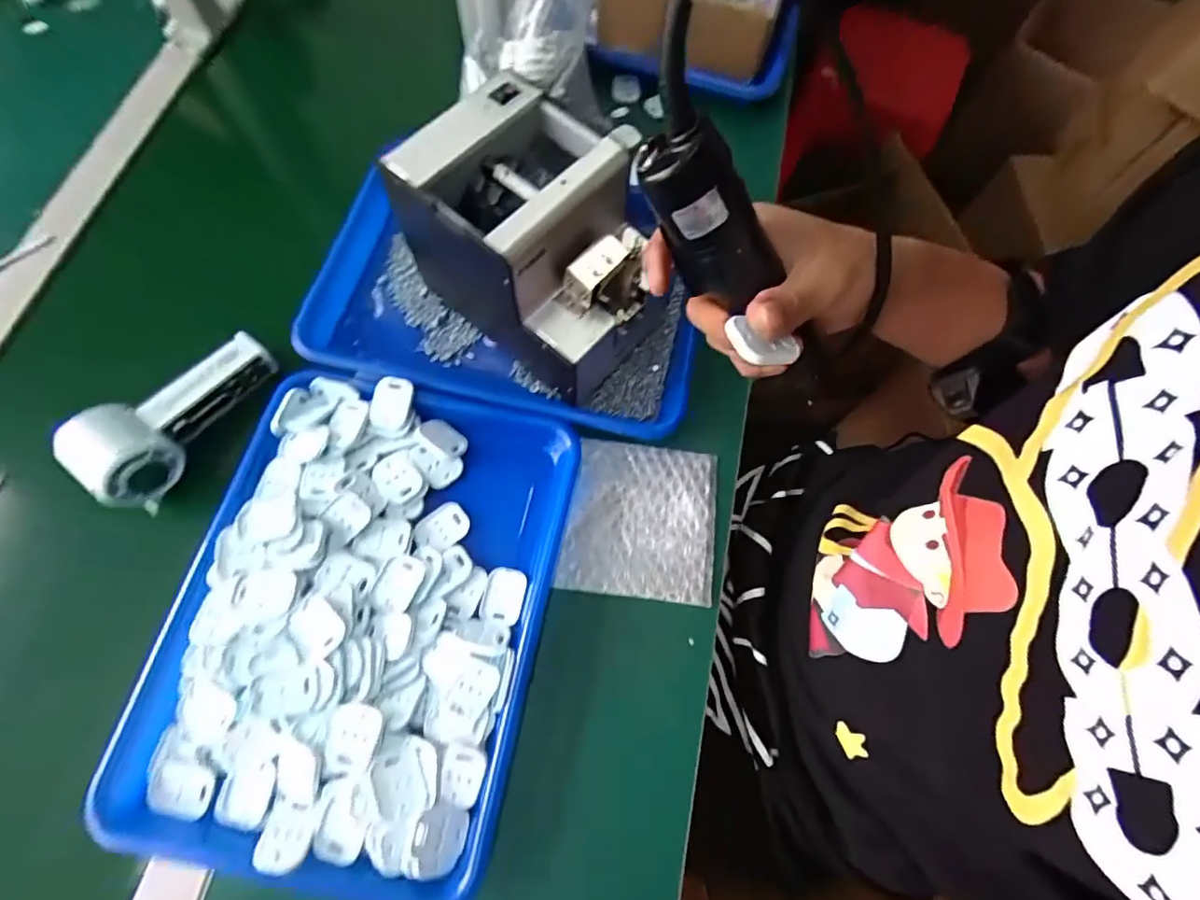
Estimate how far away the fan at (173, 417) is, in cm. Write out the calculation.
Edges: (245, 332), (98, 503)
True span ≈ 17.8 cm
Apparent span = √((245 − 98)² + (503 − 332)²) = 225 px
Focal length ≈ 540 px
Distance from the camera = focal length × true span ÷ apparent span = 540 × 17.8 ÷ 225 = 42.7 cm
